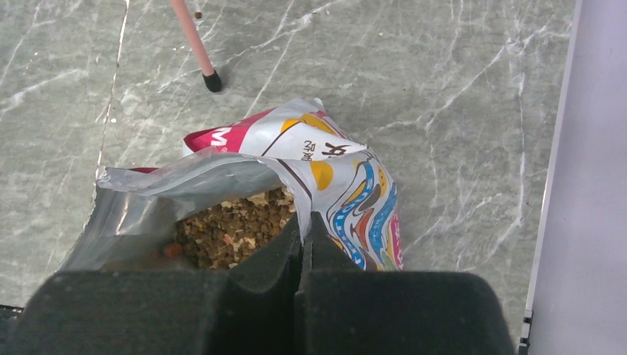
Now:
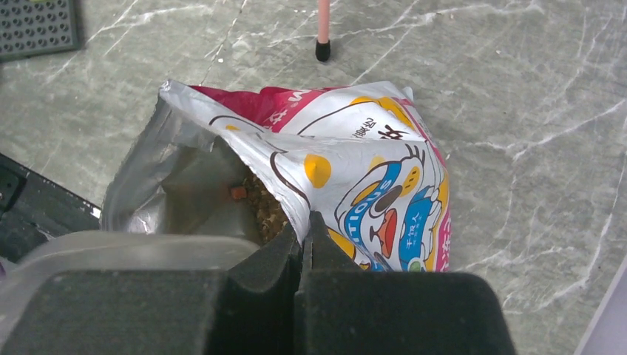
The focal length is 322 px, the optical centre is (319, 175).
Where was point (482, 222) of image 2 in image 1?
[415, 197]
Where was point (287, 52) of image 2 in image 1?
[178, 92]
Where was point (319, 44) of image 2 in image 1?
[205, 77]
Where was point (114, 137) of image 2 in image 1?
[26, 232]
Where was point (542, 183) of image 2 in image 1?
[457, 144]
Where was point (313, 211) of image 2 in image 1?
on the gripper
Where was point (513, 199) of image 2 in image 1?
[436, 166]
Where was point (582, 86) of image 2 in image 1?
[464, 45]
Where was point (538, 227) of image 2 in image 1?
[466, 185]
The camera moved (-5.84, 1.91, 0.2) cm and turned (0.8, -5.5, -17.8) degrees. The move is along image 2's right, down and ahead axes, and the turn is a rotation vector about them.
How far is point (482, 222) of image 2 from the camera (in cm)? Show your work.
In image 1: (415, 197)
Lens distortion: small
Corrected for the turn = (415, 197) rotated by (-0.8, 5.5, 17.8) degrees = (437, 236)
Shift in x = 437 − 482 = -45 px
Pixels from centre = 437 − 319 = 118 px
Depth = (focal length × move right − pixels from centre × move ahead) ÷ shift = (322 × (-5.84) − 118 × 0.2) ÷ (-45) = (-1880.48 − 23.6) ÷ (-45) = -1904.08 ÷ (-45) = 42.3 cm
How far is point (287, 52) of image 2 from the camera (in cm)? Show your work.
In image 1: (178, 92)
Lens distortion: small
Corrected for the turn = (178, 92) rotated by (-0.8, 5.5, 17.8) degrees = (243, 66)
Shift in x = 243 − 287 = -44 px
Pixels from centre = 243 − 319 = -76 px
Depth = (focal length × move right − pixels from centre × move ahead) ÷ shift = (322 × (-5.84) − (-76) × 0.2) ÷ (-44) = (-1880.48 − (-15.2)) ÷ (-44) = -1865.28 ÷ (-44) = 42.4 cm
